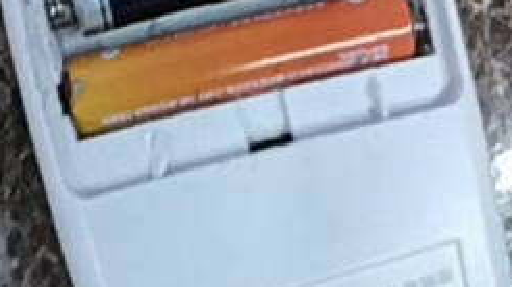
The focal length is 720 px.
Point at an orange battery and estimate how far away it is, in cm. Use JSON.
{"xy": [257, 55], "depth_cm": 8.2}
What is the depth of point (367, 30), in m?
0.09
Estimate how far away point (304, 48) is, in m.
0.08
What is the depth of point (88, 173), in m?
0.08
